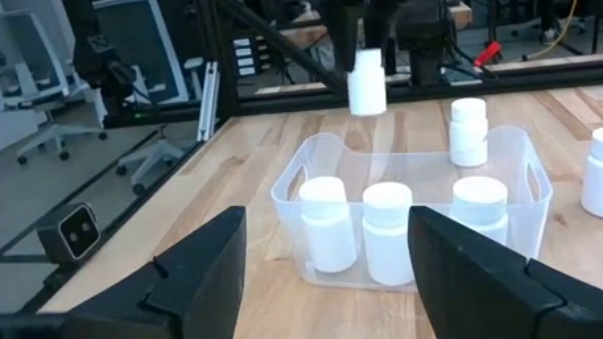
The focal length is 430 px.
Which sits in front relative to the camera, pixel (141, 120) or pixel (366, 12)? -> pixel (366, 12)
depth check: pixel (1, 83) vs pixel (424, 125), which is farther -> pixel (1, 83)
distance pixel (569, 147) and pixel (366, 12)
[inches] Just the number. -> 11.3
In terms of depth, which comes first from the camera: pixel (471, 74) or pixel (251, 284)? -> pixel (251, 284)
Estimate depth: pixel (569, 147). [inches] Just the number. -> 19.6
